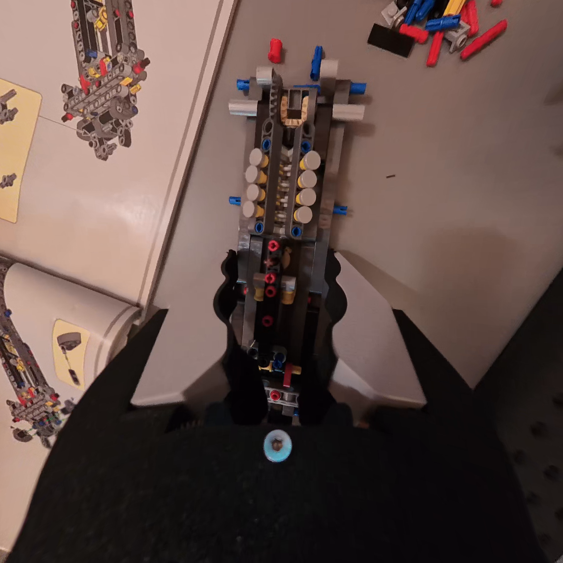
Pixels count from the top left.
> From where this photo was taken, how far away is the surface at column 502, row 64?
131 millimeters
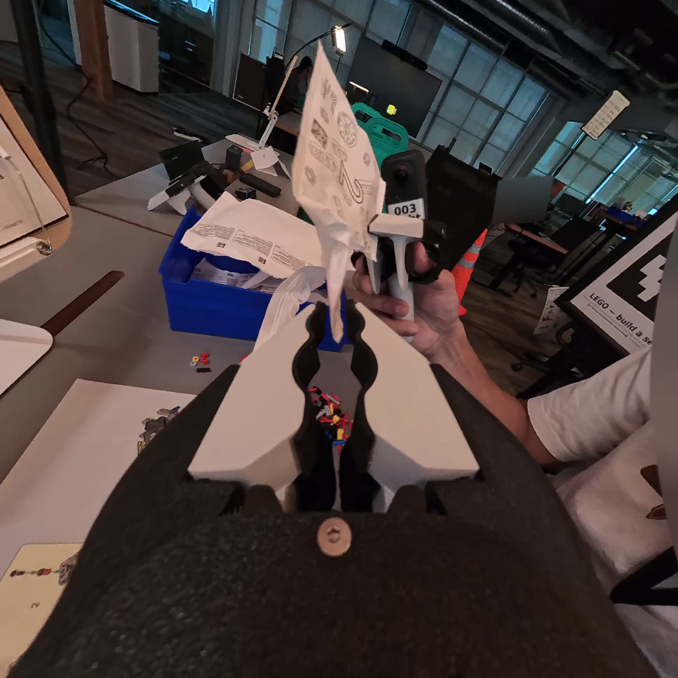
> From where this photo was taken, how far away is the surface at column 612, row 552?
306 millimeters
